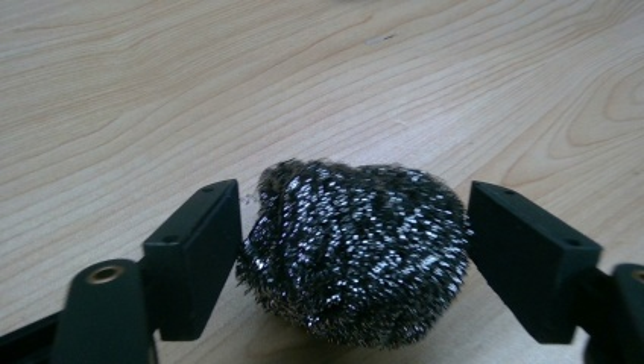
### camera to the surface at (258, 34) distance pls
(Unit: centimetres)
19.6

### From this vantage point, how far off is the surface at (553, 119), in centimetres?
17.1

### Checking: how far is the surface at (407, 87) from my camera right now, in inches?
7.0

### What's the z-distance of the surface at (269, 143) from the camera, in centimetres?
16.0

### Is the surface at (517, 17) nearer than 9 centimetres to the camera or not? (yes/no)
No.

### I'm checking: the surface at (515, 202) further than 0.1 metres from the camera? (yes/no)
No.

